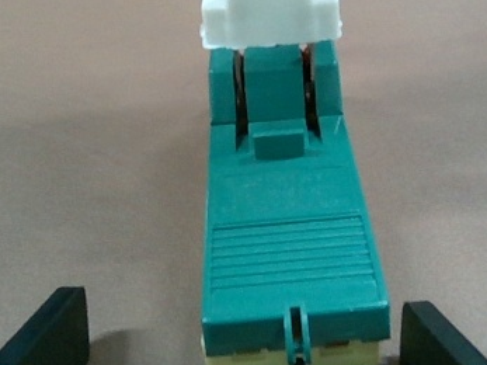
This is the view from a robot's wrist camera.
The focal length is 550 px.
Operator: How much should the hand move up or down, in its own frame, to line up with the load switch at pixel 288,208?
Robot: Move 0.039 metres up.
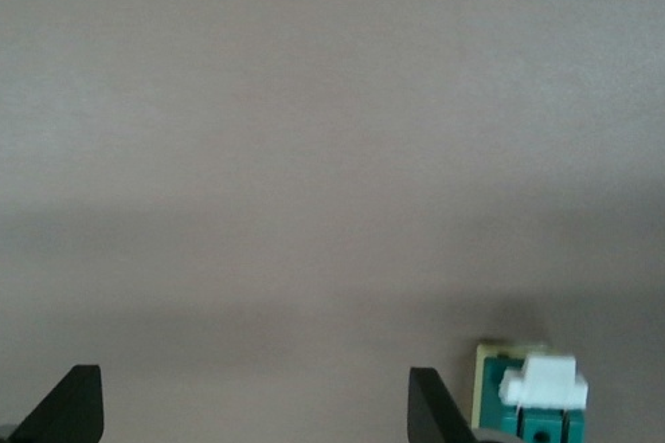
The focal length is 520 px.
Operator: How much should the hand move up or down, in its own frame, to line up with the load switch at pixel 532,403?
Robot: Move 0.047 metres down.
